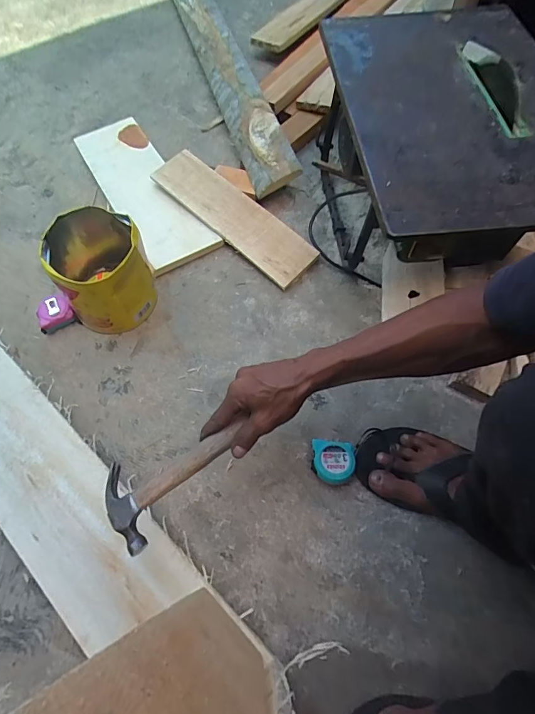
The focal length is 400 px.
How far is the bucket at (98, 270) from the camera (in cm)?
67.7
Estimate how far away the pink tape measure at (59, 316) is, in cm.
71.7
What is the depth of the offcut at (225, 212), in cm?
78.4
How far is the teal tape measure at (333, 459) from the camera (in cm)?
57.8
